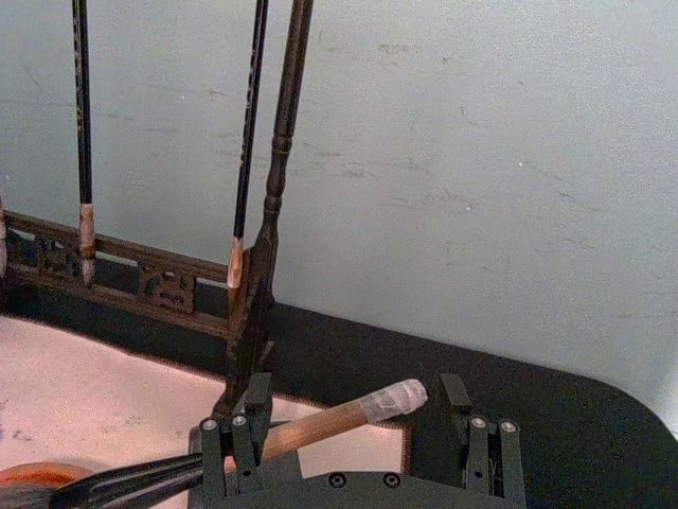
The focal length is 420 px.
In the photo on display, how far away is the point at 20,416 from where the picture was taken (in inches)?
11.74

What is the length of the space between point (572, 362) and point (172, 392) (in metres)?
0.406

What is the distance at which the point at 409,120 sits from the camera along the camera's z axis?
1.317 feet

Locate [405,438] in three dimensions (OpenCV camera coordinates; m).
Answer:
(0.053, 0.141, 0.318)

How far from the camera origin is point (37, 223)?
1.080 ft

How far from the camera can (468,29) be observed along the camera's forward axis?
36.5 cm

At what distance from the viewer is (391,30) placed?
378mm

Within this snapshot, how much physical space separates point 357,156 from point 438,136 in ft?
0.265

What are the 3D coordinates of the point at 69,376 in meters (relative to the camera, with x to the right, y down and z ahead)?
(-0.214, 0.098, 0.332)

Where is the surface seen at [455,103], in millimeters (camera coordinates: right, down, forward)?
(111, -142, 389)

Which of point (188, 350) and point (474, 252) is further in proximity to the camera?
point (474, 252)

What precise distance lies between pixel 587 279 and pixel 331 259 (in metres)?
0.265

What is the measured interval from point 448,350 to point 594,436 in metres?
0.148

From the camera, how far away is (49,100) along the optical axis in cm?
46.6

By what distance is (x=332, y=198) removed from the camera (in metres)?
0.443

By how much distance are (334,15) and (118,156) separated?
28.6 centimetres

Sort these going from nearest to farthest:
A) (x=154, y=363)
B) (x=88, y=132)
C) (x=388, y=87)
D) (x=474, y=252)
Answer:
(x=88, y=132) < (x=154, y=363) < (x=388, y=87) < (x=474, y=252)

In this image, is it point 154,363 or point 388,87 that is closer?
point 154,363

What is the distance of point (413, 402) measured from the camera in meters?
0.208

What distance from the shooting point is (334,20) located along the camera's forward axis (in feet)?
1.258

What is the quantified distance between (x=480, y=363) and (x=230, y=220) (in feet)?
1.029

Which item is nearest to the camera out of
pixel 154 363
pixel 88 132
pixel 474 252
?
pixel 88 132

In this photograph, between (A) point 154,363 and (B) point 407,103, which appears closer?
(A) point 154,363
